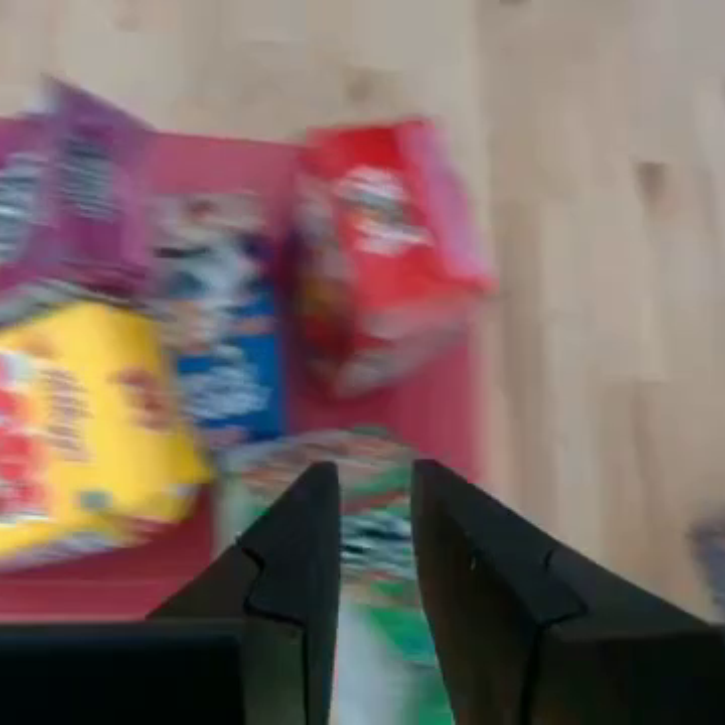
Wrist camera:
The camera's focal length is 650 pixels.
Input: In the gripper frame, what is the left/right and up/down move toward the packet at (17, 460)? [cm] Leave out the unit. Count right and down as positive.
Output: (-11, 5)
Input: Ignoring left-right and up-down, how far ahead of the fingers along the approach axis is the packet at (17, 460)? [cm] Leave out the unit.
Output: 10
